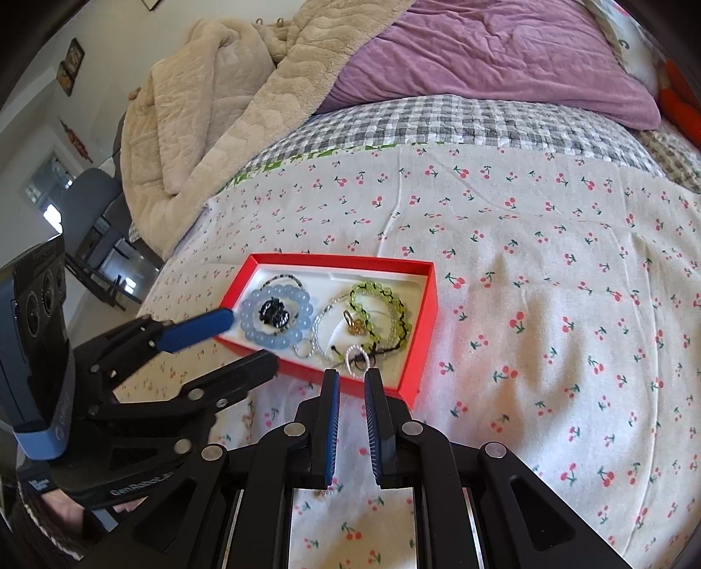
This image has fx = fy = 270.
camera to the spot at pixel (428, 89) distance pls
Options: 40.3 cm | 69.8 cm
40.3 cm

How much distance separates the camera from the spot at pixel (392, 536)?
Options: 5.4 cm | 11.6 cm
11.6 cm

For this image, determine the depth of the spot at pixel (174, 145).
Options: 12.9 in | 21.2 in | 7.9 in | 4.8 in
21.2 in

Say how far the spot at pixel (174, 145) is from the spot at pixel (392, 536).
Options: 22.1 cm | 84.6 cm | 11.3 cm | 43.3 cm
84.6 cm

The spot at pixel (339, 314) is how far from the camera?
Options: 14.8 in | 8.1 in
8.1 in

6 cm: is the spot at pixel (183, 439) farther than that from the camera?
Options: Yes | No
Yes

